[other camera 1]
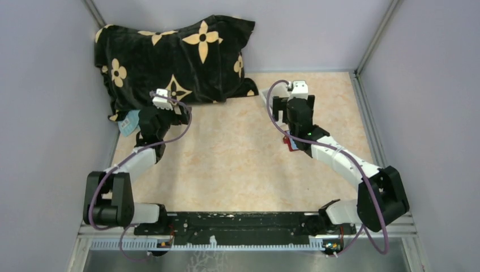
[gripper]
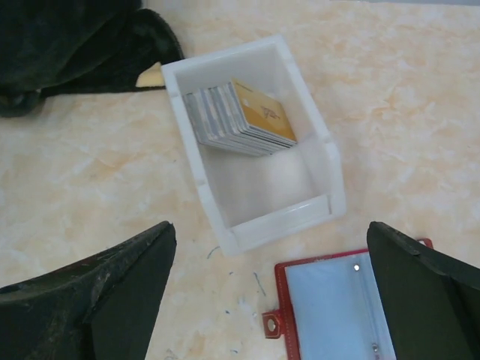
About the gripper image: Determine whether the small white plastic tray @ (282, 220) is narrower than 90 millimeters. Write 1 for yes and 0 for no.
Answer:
0
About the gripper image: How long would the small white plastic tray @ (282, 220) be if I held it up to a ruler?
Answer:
183 millimeters.
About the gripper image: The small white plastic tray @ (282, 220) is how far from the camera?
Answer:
292 millimeters.
